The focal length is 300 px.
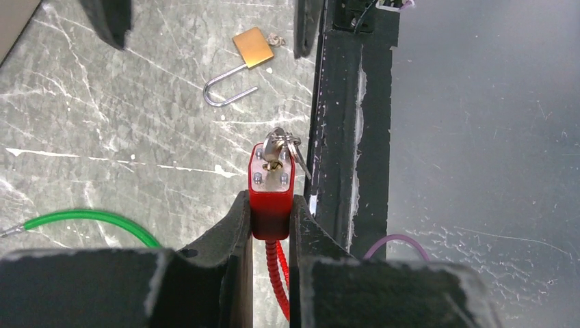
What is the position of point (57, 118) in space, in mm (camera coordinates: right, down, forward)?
(-343, -70, 431)

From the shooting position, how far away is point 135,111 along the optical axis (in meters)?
0.44

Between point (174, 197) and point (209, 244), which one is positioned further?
point (174, 197)

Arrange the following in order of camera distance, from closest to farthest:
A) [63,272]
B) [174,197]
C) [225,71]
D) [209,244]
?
1. [63,272]
2. [209,244]
3. [174,197]
4. [225,71]

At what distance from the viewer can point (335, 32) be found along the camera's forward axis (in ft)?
1.61

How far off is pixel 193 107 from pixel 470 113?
44.6cm

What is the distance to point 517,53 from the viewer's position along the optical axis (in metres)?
0.51

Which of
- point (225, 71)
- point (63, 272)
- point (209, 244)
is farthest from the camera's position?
point (225, 71)

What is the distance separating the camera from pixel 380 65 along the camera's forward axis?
0.48 meters

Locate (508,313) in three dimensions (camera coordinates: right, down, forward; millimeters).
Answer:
(322, 216, 428)

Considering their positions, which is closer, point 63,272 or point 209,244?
point 63,272

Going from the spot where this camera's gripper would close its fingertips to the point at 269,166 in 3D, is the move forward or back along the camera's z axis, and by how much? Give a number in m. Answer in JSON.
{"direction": "back", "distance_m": 0.030}

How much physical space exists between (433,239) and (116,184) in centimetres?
47.1

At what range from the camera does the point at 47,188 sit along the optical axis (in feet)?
1.35

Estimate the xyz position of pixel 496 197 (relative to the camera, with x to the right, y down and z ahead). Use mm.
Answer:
(325, 49, 459)

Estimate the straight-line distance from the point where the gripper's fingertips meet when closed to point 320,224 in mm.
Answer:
296

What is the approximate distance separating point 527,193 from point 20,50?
2.686 ft

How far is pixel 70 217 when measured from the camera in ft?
1.31

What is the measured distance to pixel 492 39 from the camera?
0.51 meters

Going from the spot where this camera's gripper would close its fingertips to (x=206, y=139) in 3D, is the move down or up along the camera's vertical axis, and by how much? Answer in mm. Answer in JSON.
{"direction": "up", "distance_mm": 57}

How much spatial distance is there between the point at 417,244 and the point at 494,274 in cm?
14.4

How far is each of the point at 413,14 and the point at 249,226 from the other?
1.781ft

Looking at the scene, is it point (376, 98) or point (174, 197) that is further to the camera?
point (376, 98)

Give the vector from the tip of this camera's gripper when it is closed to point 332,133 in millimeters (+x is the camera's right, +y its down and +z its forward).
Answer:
(72, -67, 308)

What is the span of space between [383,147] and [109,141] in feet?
1.35

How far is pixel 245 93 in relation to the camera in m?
0.46

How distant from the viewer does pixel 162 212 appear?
0.42m
